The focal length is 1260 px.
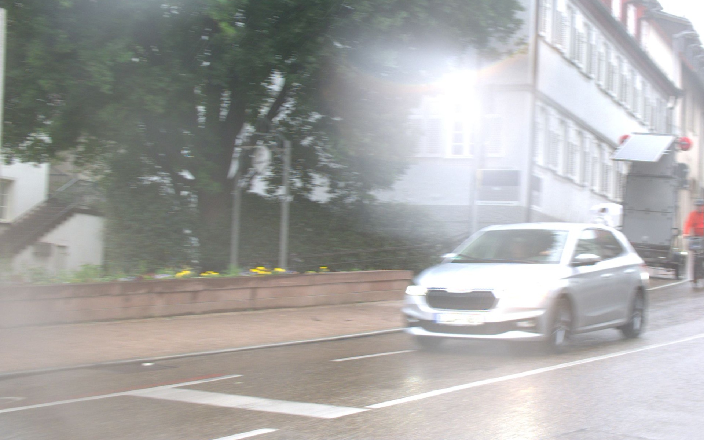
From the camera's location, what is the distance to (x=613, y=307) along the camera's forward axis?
14.2 m

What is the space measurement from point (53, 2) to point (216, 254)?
538 centimetres

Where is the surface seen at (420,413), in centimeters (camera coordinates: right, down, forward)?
(53, 147, 941)

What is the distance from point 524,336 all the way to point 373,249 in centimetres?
1115

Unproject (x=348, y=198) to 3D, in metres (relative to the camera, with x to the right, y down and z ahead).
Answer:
(-0.03, -0.34, 24.87)

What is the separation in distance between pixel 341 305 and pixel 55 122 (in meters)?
7.63

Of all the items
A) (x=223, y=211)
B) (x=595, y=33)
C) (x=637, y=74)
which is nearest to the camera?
(x=223, y=211)

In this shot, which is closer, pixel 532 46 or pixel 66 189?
pixel 532 46

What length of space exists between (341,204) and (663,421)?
15.5 metres

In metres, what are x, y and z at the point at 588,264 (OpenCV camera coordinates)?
(2.67, 0.54, 14.08)

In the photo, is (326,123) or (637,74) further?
(637,74)

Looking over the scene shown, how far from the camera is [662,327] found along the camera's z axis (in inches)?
630

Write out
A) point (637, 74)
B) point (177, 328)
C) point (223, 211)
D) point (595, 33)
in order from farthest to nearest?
point (637, 74)
point (595, 33)
point (223, 211)
point (177, 328)

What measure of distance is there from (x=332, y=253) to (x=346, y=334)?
8515mm

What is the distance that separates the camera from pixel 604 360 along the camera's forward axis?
42.8ft

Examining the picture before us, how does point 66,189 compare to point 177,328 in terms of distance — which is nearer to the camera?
point 177,328

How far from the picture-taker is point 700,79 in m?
50.9

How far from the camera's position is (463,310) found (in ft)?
44.5

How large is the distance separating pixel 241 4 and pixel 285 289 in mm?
4363

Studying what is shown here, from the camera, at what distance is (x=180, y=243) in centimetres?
2258

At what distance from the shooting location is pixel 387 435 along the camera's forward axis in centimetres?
850

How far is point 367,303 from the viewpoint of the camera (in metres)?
19.5

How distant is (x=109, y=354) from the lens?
42.0ft
